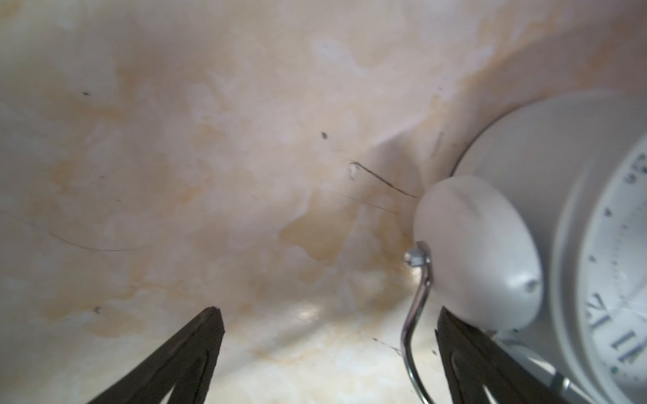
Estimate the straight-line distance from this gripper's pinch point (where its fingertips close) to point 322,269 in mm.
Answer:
23

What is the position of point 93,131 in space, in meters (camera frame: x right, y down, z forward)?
(-0.107, -0.027, 0.104)

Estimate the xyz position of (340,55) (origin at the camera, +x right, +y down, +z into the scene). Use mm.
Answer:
(6, -60, 105)

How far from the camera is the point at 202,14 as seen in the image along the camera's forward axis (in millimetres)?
102

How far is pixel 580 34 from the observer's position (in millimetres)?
108

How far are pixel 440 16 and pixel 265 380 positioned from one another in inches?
7.42

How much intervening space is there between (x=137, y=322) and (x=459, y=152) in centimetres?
17.7

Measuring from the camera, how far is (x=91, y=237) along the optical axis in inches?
4.24

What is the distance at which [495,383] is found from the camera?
0.060 metres

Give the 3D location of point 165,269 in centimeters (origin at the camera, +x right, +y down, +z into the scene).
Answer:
(-7.8, 3.5, 11.0)

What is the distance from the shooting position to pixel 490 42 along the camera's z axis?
107mm

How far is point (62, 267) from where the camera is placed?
108mm

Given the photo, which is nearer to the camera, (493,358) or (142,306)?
(493,358)

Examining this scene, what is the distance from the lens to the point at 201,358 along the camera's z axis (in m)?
0.087

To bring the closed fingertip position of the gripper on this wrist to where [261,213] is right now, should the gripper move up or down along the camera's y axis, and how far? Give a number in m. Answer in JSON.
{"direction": "up", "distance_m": 0.042}

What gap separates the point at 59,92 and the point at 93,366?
124mm

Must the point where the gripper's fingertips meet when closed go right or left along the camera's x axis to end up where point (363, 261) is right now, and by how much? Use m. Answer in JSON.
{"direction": "right", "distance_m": 0.018}

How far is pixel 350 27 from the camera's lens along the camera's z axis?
104 mm

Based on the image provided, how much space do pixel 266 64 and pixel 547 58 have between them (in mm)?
134

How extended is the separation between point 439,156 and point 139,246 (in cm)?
15.1

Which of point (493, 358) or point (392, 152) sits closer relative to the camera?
point (493, 358)

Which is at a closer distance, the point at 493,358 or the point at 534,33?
the point at 493,358

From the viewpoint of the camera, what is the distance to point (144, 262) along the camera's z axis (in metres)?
0.110

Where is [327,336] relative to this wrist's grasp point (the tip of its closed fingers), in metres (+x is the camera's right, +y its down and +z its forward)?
(0.000, 0.019, 0.021)

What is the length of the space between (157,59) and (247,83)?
0.041m
